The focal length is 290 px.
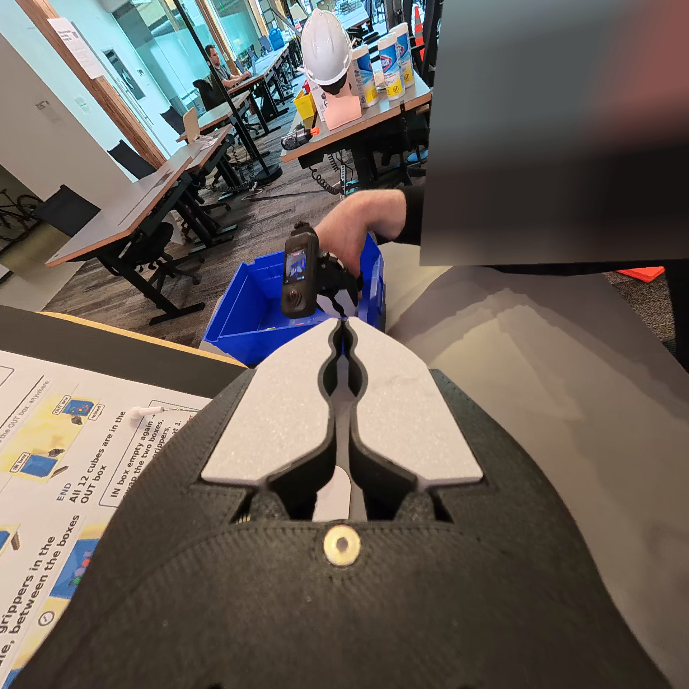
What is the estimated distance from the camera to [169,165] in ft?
8.66

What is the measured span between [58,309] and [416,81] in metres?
4.56

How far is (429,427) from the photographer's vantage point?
7.5 cm

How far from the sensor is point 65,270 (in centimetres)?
450.5

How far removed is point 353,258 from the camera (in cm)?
43.1

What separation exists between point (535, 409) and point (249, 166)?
4.67 metres

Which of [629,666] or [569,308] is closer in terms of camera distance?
[629,666]

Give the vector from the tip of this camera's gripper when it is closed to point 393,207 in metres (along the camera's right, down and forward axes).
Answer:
(0.071, -0.188, 0.278)

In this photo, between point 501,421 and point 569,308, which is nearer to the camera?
point 501,421

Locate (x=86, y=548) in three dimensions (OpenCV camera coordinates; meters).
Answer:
(-0.168, 0.132, 0.188)

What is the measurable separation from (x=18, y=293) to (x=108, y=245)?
14.417 ft

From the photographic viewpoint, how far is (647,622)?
0.751 feet

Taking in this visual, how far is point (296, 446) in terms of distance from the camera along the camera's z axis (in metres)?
0.07

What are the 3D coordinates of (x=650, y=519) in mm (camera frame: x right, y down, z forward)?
(276, 158, 262)

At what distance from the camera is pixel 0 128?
191.64 inches

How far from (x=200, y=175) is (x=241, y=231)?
60.5cm

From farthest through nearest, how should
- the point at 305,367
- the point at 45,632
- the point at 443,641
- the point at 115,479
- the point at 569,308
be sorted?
the point at 569,308
the point at 115,479
the point at 45,632
the point at 305,367
the point at 443,641

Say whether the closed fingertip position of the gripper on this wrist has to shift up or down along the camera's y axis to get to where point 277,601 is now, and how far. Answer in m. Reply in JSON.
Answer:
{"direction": "down", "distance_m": 0.049}

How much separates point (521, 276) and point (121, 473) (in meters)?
0.56

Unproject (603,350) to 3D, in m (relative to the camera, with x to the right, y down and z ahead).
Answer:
(0.321, 0.007, 0.359)

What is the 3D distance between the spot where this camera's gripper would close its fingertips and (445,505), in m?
0.10

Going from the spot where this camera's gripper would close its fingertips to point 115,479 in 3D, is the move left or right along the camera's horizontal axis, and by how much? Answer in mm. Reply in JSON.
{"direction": "left", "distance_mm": 168}

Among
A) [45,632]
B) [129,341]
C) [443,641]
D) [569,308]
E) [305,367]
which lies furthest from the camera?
[569,308]

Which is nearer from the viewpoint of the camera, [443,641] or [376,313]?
[443,641]

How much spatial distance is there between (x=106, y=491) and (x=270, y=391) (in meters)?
0.21

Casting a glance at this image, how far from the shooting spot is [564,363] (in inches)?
14.41

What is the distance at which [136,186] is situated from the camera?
2523 millimetres
